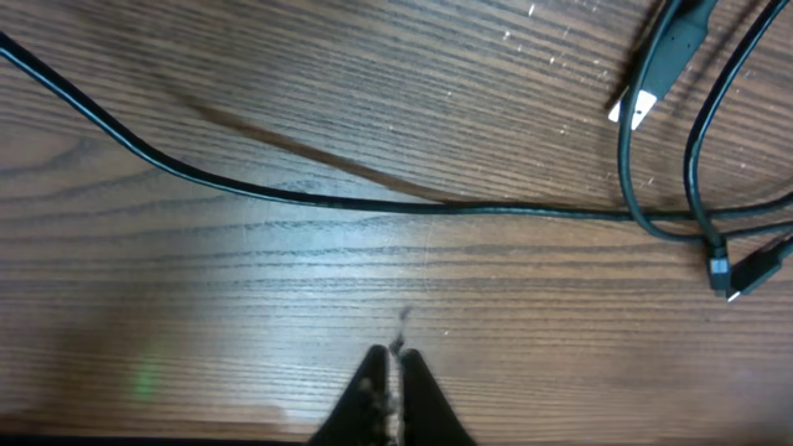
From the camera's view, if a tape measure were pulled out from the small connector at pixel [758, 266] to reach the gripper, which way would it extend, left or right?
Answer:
left
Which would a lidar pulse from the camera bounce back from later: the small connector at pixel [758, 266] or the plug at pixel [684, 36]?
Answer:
the small connector
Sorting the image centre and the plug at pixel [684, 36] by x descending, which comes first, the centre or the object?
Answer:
the object
